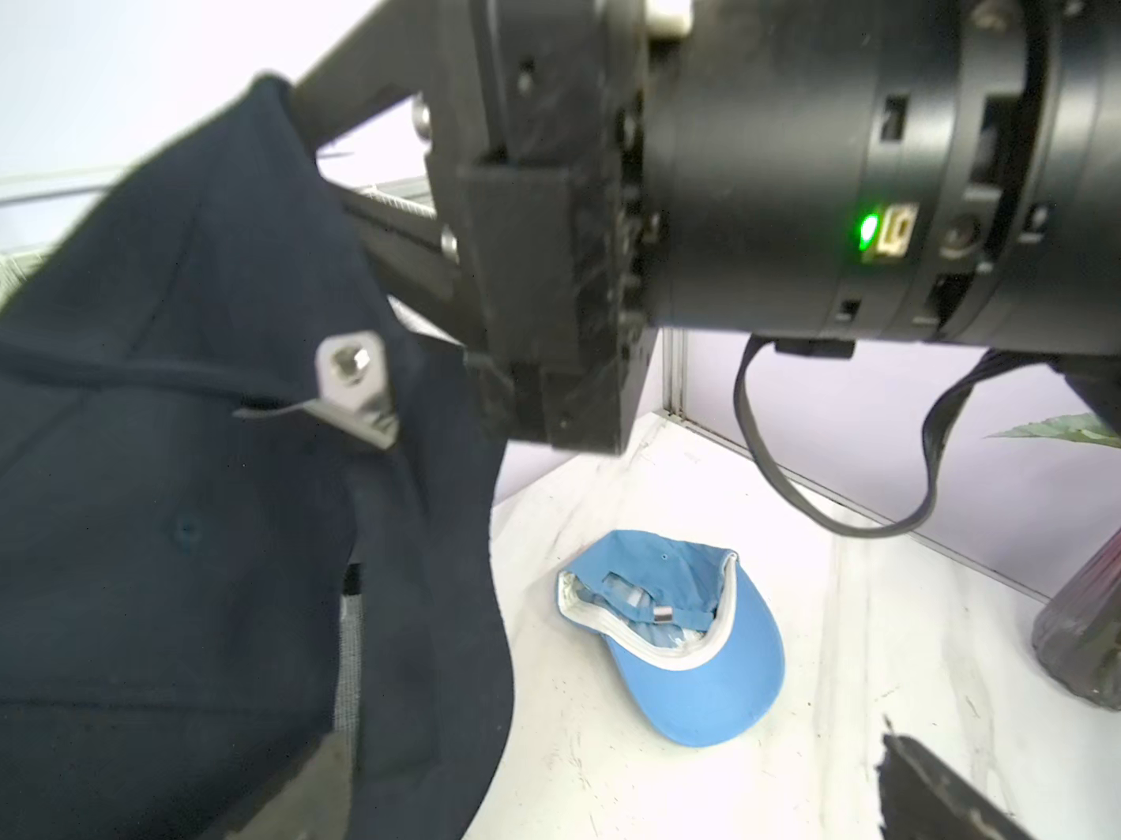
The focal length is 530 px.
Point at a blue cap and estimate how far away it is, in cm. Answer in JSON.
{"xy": [666, 597], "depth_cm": 60.5}
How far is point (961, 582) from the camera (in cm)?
62.1
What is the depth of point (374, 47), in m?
0.091
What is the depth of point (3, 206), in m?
0.354
